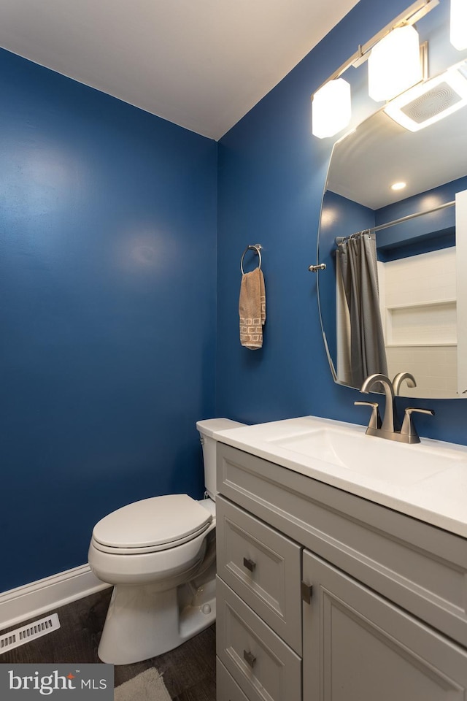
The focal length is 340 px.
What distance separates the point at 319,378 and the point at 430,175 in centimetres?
79

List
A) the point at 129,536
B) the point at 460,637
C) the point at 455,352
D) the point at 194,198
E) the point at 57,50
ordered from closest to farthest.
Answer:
the point at 460,637 < the point at 455,352 < the point at 129,536 < the point at 57,50 < the point at 194,198

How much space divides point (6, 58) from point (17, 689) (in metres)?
2.42

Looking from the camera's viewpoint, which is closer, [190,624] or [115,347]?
[190,624]

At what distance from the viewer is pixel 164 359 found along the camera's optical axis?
1885 mm

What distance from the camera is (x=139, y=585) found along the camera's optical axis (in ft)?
4.11

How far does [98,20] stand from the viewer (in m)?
1.35

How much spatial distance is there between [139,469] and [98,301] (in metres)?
0.90

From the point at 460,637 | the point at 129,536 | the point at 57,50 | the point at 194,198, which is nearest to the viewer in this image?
the point at 460,637

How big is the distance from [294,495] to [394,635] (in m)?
0.30

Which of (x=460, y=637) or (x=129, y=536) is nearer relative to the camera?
(x=460, y=637)

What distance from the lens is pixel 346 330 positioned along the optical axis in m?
1.27

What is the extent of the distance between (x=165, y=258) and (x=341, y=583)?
1.66 meters

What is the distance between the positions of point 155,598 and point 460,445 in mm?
1230

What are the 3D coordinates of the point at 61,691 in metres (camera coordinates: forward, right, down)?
(1.09, -0.55, 1.10)

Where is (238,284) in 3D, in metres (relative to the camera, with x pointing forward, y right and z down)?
(1.90, 0.03, -0.37)

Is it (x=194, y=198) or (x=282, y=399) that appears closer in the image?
(x=282, y=399)

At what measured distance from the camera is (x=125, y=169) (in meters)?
1.77

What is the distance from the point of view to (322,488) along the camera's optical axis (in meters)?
0.74

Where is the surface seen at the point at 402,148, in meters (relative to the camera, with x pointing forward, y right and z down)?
(1.11, 0.55, -0.66)

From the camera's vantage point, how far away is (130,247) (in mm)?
1781

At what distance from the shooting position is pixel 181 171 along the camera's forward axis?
6.41ft

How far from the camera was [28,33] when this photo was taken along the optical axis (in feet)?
4.60
